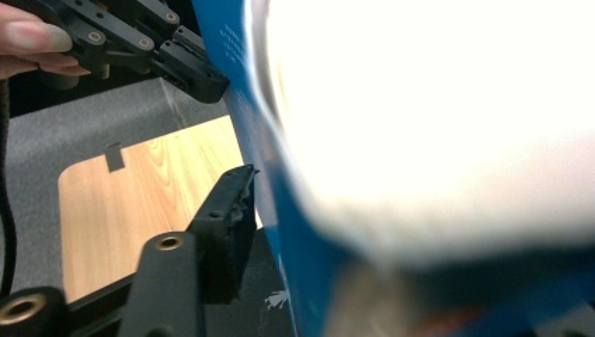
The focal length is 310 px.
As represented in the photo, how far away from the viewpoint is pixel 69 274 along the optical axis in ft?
1.060

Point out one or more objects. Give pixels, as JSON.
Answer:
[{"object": "cover", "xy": [246, 69]}]

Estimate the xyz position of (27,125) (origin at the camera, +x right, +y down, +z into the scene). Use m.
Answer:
(-1.194, -0.189, 1.342)

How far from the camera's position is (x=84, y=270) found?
0.326 metres

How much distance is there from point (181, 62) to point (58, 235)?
115.2 cm

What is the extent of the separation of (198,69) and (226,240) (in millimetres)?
128

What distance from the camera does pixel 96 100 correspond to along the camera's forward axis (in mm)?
1466

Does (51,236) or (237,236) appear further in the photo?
(51,236)

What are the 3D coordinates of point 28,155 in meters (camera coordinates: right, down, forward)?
(-1.095, -0.054, 1.237)

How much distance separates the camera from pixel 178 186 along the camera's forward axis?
403mm

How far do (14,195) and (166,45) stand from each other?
135.8cm

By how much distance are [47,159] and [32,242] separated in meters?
0.390

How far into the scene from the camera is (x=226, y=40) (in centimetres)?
14.8

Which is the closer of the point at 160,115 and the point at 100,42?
the point at 100,42

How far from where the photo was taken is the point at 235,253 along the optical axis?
0.239 feet

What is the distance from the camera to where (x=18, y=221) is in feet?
3.427

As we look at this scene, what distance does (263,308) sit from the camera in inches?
11.99

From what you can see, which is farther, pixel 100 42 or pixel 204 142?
pixel 204 142
